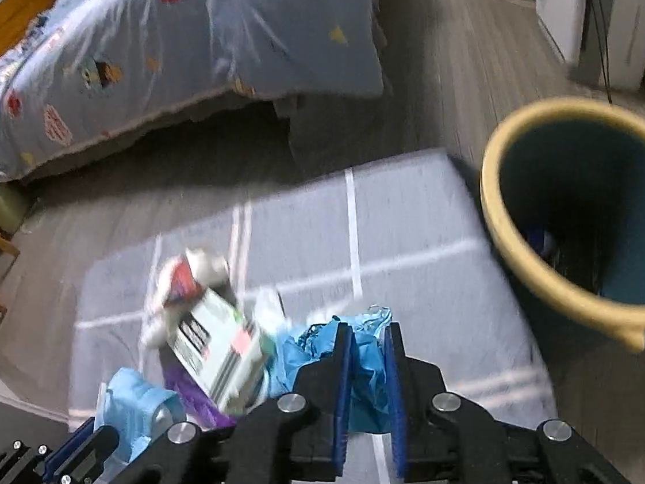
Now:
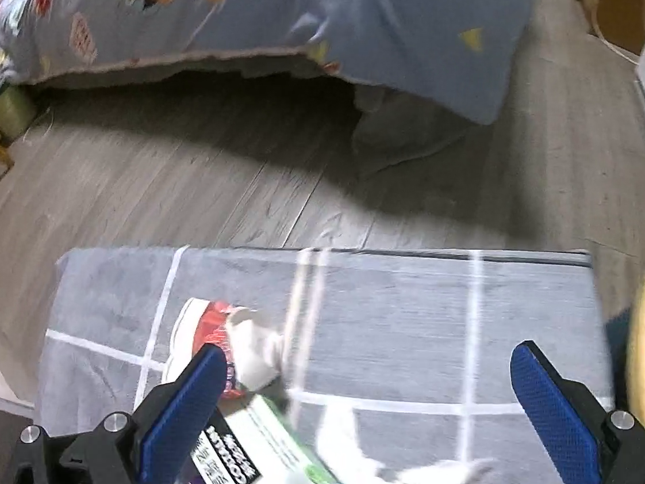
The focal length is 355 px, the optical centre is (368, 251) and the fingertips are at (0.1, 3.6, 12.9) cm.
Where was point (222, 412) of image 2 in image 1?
[189, 309]
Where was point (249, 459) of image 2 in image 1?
[204, 329]
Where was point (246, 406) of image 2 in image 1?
[202, 299]
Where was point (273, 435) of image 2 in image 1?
[216, 307]
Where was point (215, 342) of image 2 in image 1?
[183, 276]
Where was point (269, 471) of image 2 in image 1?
[214, 330]
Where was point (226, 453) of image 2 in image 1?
[192, 334]
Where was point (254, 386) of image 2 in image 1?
[205, 283]
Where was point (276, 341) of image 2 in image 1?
[223, 264]
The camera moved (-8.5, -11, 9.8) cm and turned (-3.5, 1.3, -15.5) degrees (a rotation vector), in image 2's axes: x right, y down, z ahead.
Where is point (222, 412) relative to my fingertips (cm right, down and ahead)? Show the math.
Same point in image 1: (189, 309)
Lens distortion: too large to triangulate
Estimated depth ≈ 19.3 cm
Right of the camera ≈ -9.2 cm
Down from the camera ≈ 10.1 cm
Offset = (right, down, depth) - fingertips = (-9.2, 10.1, 19.3) - (0.1, 3.6, 12.9) = (-9.3, 6.5, 6.4) cm
Would closing now pinch that exact spot? no
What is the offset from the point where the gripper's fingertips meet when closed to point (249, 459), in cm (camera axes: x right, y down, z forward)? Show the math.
Same point in image 1: (204, 329)
Lens distortion: too large to triangulate
Estimated depth ≈ 17.1 cm
Right of the camera ≈ -6.9 cm
Down from the camera ≈ 12.0 cm
Offset = (right, down, depth) - fingertips = (-6.9, 12.0, 17.1) - (0.1, 3.6, 12.9) = (-7.0, 8.4, 4.2) cm
Would closing now pinch that exact spot? no
